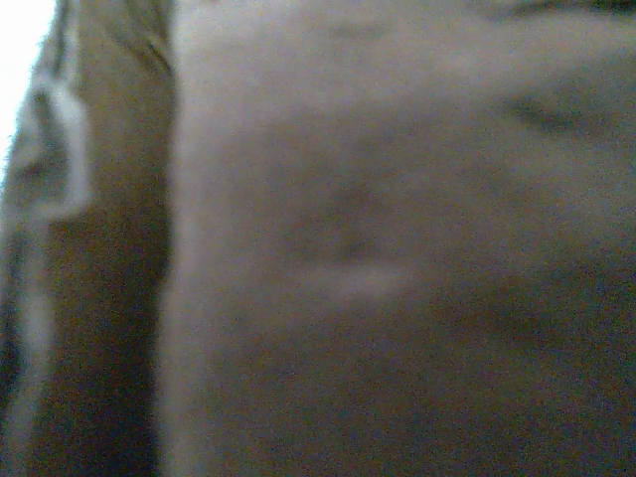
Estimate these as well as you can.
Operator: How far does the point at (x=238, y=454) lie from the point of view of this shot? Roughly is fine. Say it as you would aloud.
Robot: fifty-nine millimetres
